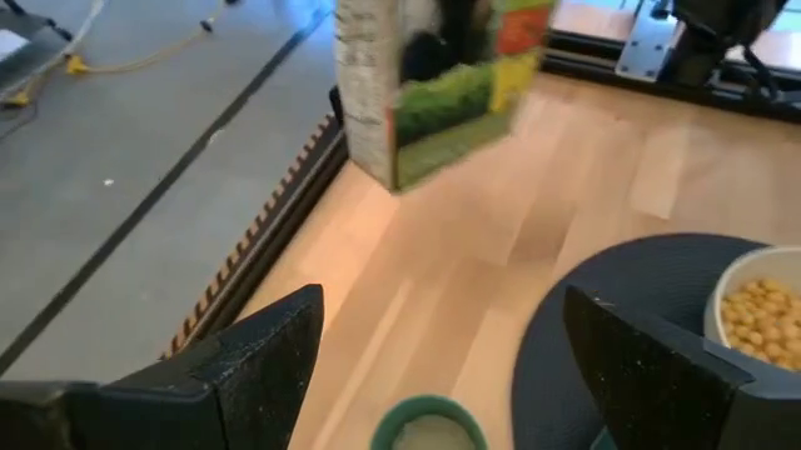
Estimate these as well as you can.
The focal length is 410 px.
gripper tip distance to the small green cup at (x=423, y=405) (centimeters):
21.4
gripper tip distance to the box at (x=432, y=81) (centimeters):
23.3
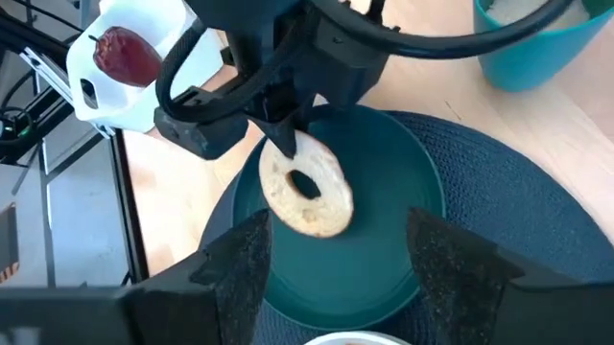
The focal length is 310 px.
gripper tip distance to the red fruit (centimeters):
40.7
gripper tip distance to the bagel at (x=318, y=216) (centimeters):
17.5
